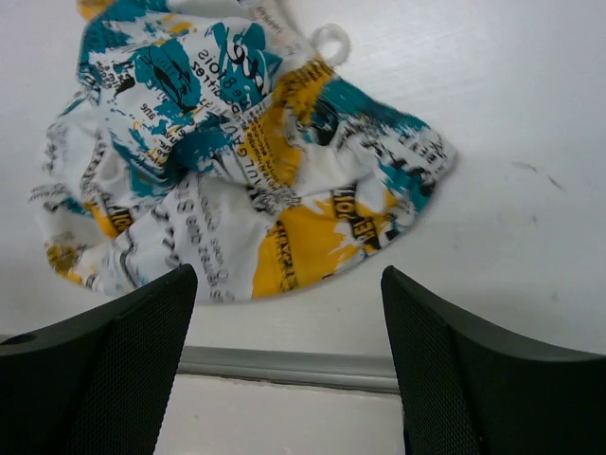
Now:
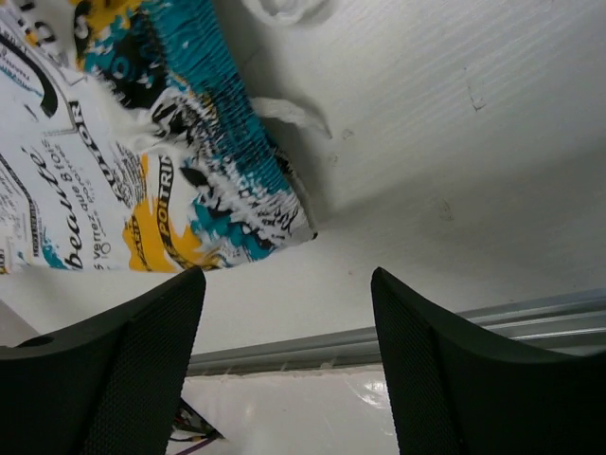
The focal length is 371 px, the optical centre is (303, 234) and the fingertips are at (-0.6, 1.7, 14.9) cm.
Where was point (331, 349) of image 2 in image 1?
[279, 372]
